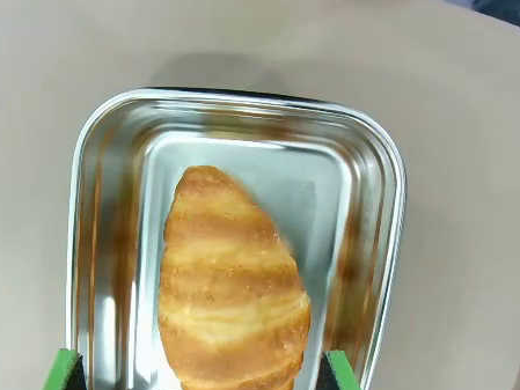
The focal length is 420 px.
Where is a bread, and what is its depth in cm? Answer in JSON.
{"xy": [233, 308], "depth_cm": 16.6}
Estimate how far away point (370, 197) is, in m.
0.169
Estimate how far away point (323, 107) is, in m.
0.139
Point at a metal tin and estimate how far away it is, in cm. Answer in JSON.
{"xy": [315, 162], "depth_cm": 19.0}
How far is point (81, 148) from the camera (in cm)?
15.5
